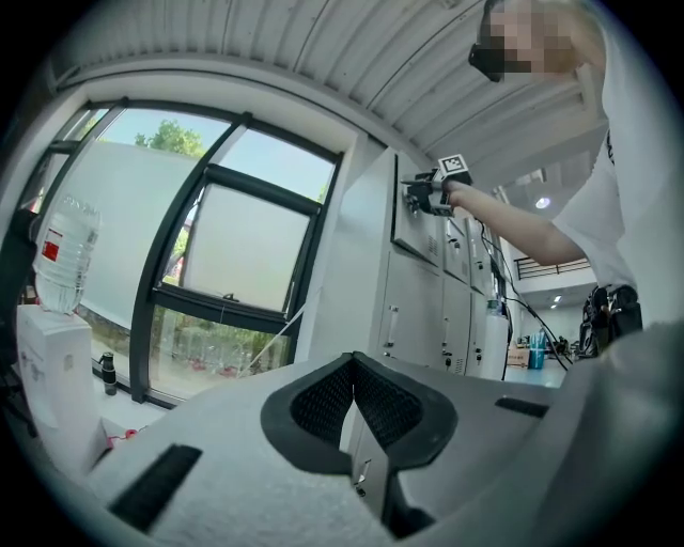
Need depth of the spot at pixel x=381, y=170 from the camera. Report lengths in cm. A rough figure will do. 56 cm
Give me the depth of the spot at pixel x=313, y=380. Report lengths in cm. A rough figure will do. 7 cm
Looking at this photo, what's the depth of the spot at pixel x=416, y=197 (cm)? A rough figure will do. 47 cm
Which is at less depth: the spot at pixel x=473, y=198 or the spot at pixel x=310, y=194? the spot at pixel x=473, y=198
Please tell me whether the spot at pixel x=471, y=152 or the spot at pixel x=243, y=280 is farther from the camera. the spot at pixel x=471, y=152
